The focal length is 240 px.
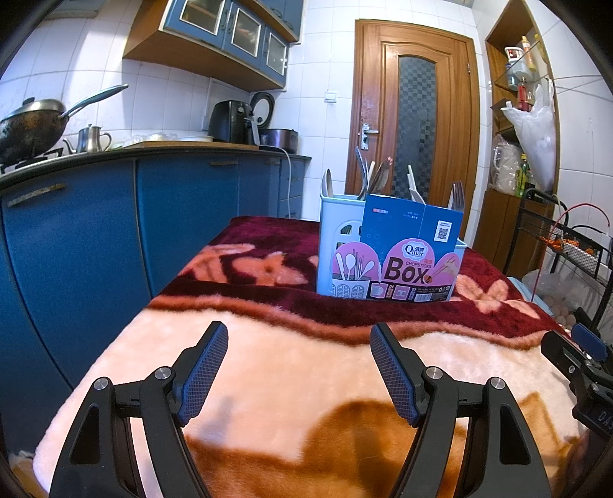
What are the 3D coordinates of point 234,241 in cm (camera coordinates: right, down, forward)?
(-11.6, -3.6, 39.9)

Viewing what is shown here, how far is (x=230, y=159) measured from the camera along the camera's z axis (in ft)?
2.631

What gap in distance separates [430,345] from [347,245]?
0.131m

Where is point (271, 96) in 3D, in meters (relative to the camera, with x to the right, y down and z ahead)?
(-0.204, -1.137, 1.330)

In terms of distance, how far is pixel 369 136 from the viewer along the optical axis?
4.255 feet

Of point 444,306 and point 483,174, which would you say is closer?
point 444,306

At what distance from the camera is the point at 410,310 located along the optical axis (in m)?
0.241

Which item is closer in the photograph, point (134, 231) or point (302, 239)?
point (302, 239)

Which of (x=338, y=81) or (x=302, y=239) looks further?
(x=338, y=81)

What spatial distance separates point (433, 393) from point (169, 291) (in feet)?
0.884

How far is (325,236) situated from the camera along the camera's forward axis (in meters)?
0.252

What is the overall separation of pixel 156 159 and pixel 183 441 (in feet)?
2.193

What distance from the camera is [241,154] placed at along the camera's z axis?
85.2cm

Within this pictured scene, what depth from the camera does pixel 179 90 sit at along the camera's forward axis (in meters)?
0.896

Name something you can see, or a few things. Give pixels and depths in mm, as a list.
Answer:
- plush blanket (291, 383): 152 mm
- utensil caddy (337, 245): 249 mm

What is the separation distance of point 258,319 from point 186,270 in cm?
16.6

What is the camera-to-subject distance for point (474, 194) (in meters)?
1.180

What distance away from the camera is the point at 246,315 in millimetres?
220
